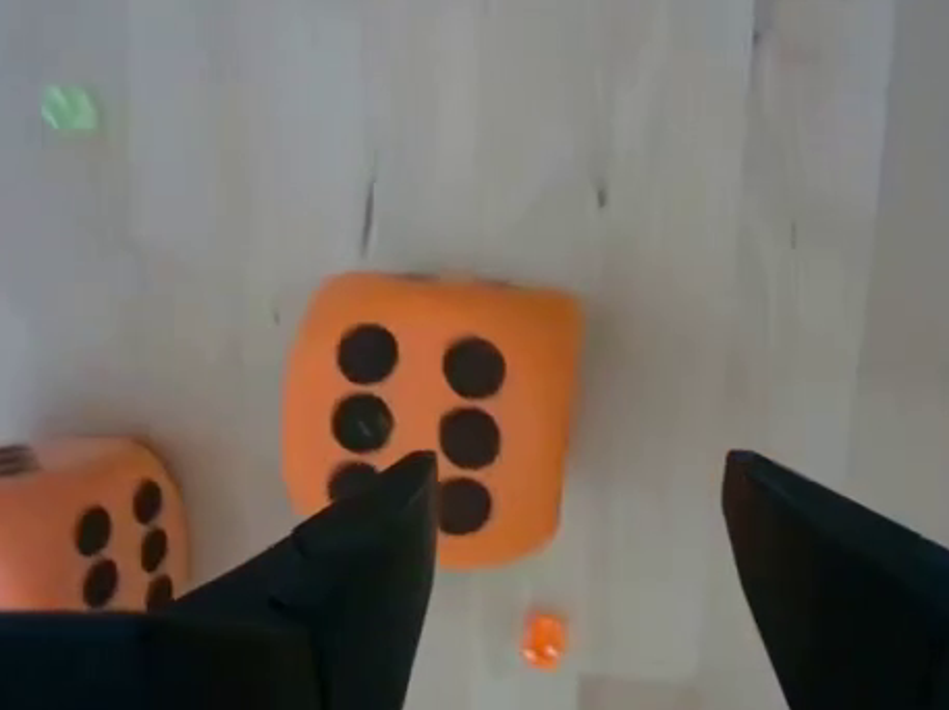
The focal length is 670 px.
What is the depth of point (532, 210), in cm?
26.1
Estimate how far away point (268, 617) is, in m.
0.058
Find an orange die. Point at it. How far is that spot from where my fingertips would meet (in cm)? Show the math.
Where the fingertips would meet: pixel (575, 483), depth ≈ 11.0 cm
Orange die: pixel (430, 358), depth ≈ 18.4 cm
Ahead = object depth - fingertip depth = 18.4 - 11.0 = 7.4 cm
Right of the fingertips ≈ -3.3 cm
Down from the fingertips ≈ -2.1 cm
Distance = √(ahead² + right² + down²) = √(7.4² + (-3.3)² + (-2.1)²) = 8.4 cm
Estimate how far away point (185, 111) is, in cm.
26.5
